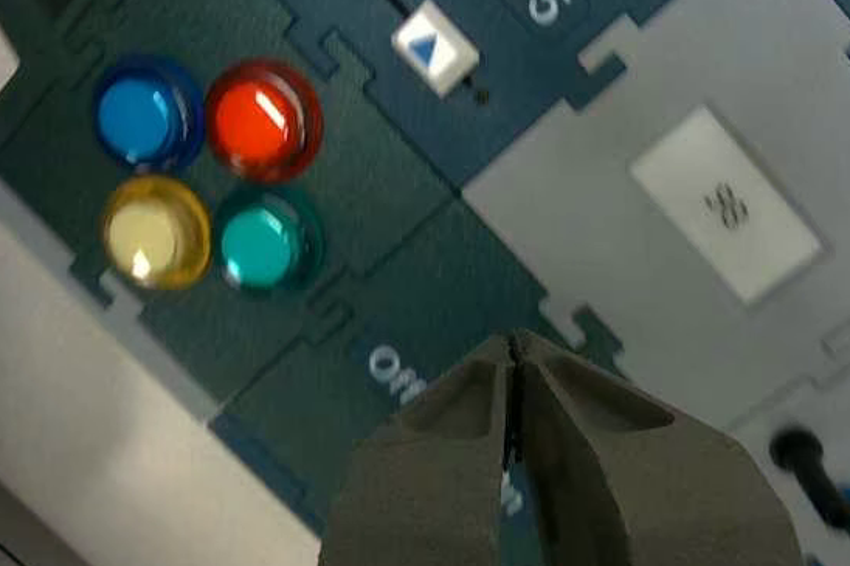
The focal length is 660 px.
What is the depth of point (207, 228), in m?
0.19
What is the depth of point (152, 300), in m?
0.20
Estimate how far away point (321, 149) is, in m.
0.18
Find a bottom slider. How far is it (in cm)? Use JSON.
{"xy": [438, 47], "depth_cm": 15.6}
